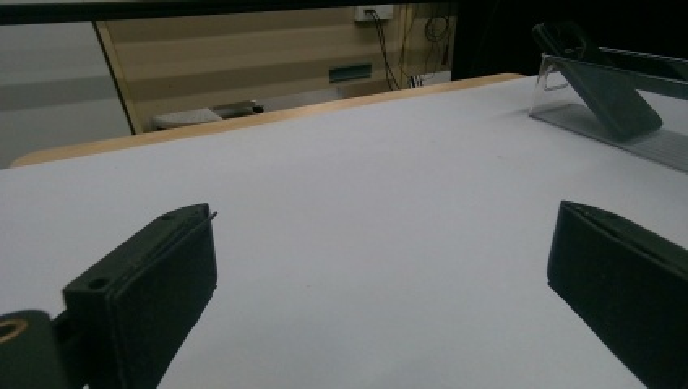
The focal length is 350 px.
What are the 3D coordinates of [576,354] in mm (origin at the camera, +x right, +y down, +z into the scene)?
(110, 76, 165)

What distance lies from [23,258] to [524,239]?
0.329 meters

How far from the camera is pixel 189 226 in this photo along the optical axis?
0.080 m

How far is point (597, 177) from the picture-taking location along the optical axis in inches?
12.05

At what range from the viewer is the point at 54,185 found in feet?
0.996

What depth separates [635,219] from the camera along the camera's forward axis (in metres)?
0.253

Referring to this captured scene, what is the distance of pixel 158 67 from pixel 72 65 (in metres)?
0.247

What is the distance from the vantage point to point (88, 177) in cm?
31.6

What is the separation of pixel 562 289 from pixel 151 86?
1.456 meters

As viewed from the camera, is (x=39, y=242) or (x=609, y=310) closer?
(x=609, y=310)

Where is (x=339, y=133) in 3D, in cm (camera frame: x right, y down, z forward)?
(-0.6, -6.8, 39.5)

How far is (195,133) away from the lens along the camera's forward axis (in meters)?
0.449

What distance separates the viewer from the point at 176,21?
1.197 m

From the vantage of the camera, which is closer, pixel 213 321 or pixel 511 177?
pixel 213 321

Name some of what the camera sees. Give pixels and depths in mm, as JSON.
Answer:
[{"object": "case", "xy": [606, 91], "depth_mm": 350}]

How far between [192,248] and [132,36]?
1386mm

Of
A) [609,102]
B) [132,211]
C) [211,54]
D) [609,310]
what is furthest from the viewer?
[211,54]

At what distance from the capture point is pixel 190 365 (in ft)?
0.536
